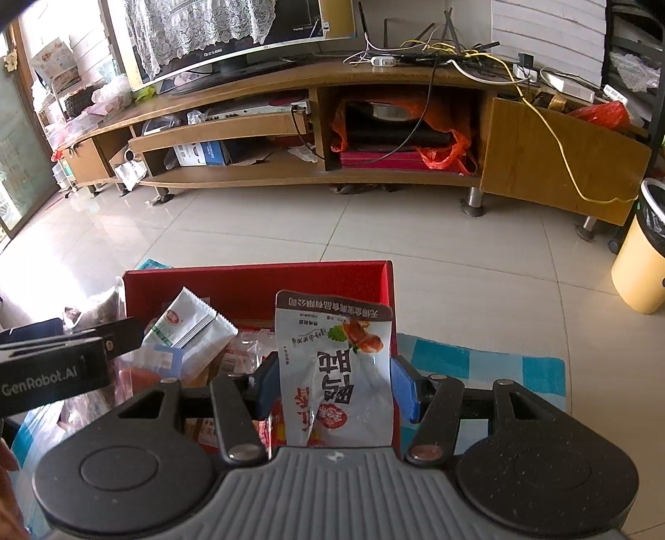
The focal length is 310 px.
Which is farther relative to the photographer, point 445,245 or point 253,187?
point 253,187

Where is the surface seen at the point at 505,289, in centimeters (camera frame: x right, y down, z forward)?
(38.0, 0.1, 62.3)

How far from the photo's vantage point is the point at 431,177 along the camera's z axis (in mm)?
698

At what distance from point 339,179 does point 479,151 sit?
0.37 m

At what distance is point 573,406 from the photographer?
1.403 feet

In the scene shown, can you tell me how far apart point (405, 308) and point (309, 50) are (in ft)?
2.98

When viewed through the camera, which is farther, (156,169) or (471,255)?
(156,169)

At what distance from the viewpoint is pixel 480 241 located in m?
0.72

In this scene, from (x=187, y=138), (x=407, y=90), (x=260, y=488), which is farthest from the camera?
(x=187, y=138)

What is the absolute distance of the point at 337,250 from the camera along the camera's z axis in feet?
2.49

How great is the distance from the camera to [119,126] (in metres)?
0.79

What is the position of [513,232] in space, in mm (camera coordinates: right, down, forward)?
(482, -151, 730)

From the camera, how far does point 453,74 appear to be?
1.655 feet

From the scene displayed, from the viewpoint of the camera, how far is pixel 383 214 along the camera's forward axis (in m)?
0.83

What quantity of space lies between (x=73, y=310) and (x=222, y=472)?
18.9 cm

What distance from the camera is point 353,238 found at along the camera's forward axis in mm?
778

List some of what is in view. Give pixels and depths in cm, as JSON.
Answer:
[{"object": "white duck snack pouch", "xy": [335, 362], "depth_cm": 13.8}]

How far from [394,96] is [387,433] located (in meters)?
0.73
